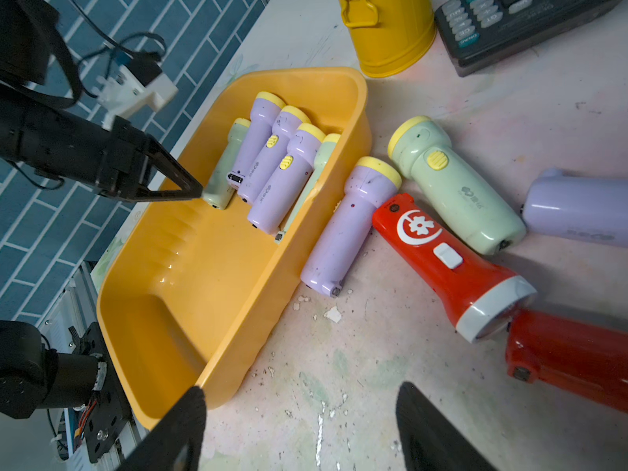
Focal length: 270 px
Sighting down the gripper, is the red flashlight at [483, 292] within 51 millimeters of that line? (Y/N)
=> N.
Sighting down the gripper, is the lilac flashlight at [372, 186] within 50 millimeters of that line? (Y/N)
=> N.
How far should I advance the hand so its fingertips are level with the lilac flashlight at [372, 186]? Report lengths in millimetres. Number only.
=> 165
Forward gap along the approach axis between gripper tips and the red flashlight at [483, 292]? Report lengths in millimetres. Number only.
=> 67
